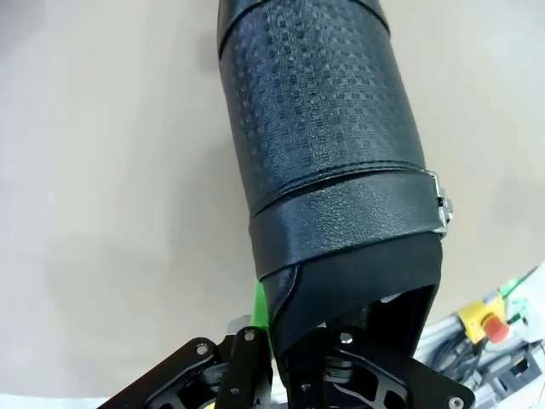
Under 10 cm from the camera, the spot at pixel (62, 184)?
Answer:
No.
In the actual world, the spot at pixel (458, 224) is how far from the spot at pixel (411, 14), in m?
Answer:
0.163 m.
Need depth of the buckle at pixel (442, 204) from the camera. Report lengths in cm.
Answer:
10.5 cm.
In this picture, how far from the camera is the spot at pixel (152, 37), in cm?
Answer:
14.9 cm.
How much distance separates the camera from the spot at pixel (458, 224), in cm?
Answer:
21.9 cm.
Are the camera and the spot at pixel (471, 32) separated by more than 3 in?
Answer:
Yes.
